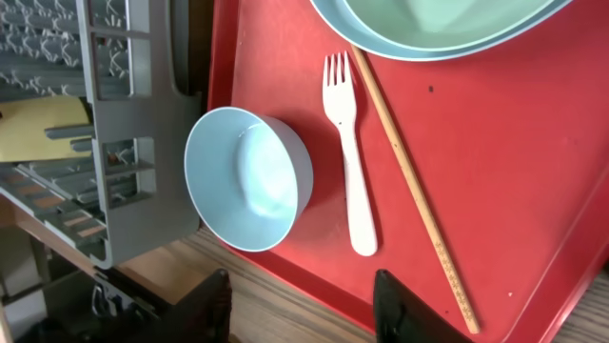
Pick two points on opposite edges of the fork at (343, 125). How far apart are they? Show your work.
True span ≈ 15.7 cm
Edge pixels: (331, 55), (366, 256)
Apparent span = √((366 - 331)² + (256 - 55)²) = 204 px
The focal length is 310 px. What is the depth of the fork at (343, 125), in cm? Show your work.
Depth = focal length × true span / apparent span = 310 × 15.7 / 204 = 23.9 cm
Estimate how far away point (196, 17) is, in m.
0.288
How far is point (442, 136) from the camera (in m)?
0.204
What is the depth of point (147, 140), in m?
0.282
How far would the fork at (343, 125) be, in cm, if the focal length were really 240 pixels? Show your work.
Depth = focal length × true span / apparent span = 240 × 15.7 / 204 = 18.5 cm
